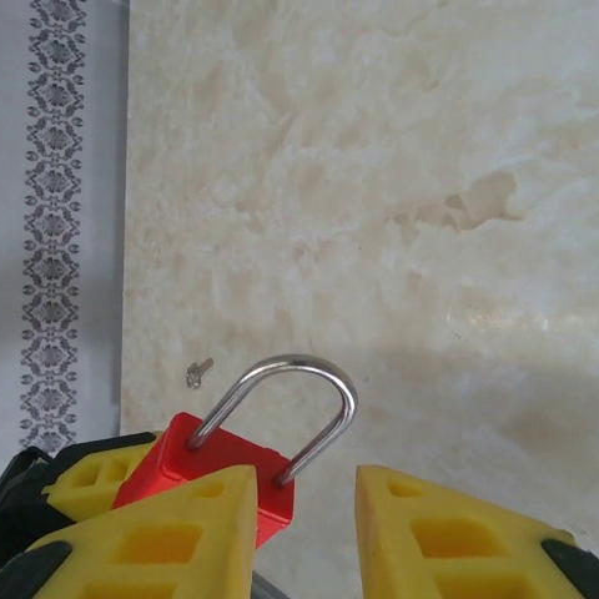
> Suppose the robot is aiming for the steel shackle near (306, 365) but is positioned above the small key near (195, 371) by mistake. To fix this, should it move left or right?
right
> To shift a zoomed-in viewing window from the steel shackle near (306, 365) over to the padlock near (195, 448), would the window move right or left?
left
